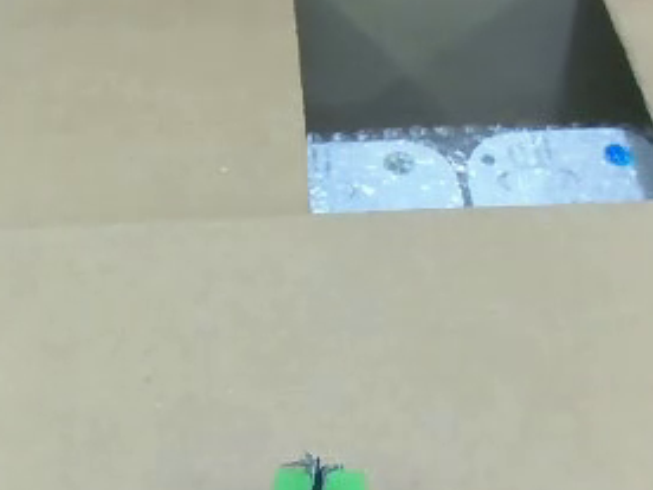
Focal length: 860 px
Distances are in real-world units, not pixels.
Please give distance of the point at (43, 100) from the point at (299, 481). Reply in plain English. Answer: The point at (43, 100) and the point at (299, 481) are 6.2 in apart.
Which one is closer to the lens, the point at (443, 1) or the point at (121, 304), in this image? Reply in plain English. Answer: Between the point at (443, 1) and the point at (121, 304), the one that comes first in depth is the point at (121, 304).
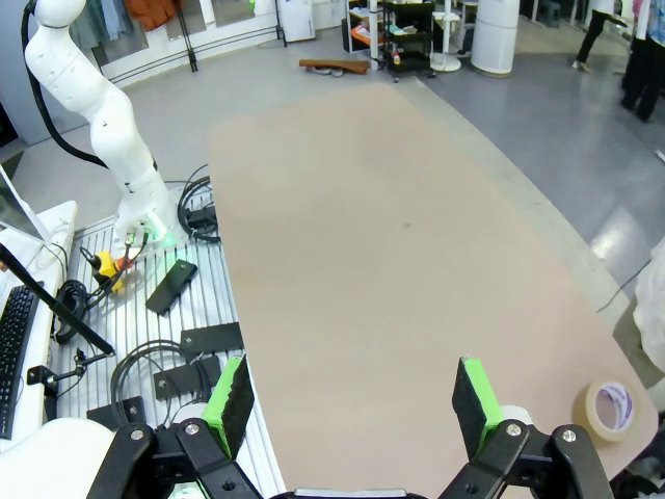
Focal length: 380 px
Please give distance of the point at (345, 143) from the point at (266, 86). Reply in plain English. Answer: The point at (345, 143) and the point at (266, 86) are 95.9 in apart.
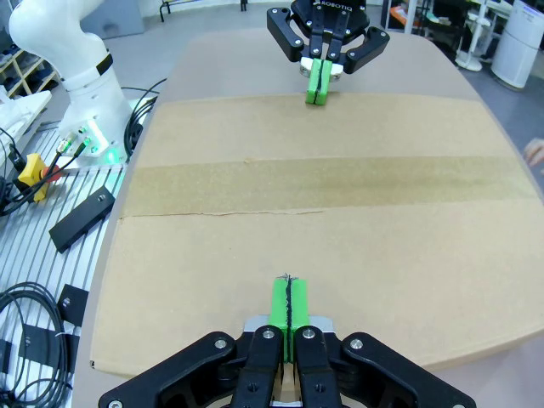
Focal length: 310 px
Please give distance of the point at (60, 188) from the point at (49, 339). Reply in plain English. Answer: The point at (60, 188) and the point at (49, 339) are 13.6 in apart.
